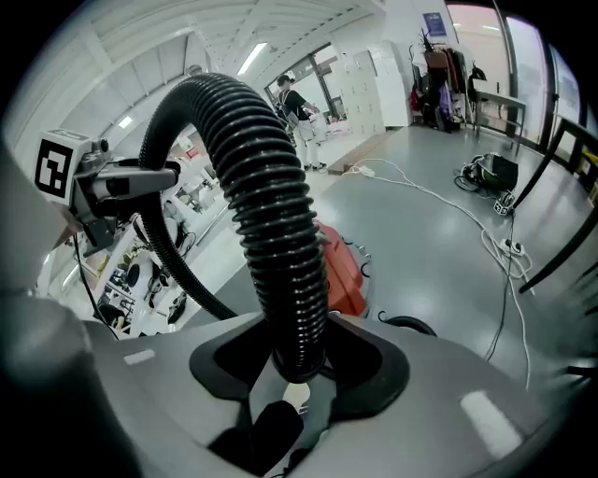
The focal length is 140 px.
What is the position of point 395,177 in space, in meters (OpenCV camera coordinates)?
(0.822, -0.549, 1.004)

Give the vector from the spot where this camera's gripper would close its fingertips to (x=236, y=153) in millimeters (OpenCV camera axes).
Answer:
(-23, -96, -48)

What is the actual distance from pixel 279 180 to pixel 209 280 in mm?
1622

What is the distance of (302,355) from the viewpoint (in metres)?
0.09

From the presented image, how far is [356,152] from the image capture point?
1.94 meters

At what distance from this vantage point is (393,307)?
0.52 meters

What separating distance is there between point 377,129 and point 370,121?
0.21 metres

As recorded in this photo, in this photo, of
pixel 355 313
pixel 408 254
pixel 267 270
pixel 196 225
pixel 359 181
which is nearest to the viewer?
pixel 267 270

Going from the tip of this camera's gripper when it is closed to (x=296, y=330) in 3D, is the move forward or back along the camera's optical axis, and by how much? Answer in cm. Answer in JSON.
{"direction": "back", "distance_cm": 2.7}

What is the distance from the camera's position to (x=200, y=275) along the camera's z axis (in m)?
1.46

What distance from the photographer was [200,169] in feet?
2.16

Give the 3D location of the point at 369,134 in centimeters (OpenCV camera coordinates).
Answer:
(157.1, -239.5, 250.7)

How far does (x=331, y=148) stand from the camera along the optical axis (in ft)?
9.62

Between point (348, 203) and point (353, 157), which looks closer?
point (348, 203)

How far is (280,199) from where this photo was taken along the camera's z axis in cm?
6.5

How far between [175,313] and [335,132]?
5.02 meters

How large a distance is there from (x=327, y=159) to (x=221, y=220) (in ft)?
8.29

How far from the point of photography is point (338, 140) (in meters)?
3.15

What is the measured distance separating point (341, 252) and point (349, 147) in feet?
10.31

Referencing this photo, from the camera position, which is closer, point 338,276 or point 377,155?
point 338,276

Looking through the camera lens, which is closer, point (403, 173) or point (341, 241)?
point (341, 241)

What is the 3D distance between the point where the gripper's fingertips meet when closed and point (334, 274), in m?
0.20

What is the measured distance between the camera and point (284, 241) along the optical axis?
0.07 meters

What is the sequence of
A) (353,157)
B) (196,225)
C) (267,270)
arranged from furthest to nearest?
(353,157) > (196,225) > (267,270)

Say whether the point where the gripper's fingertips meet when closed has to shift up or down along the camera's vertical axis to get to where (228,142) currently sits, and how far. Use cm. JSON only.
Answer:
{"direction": "up", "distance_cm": 10.3}

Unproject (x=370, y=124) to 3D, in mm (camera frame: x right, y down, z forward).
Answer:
(1527, -2518, 2309)
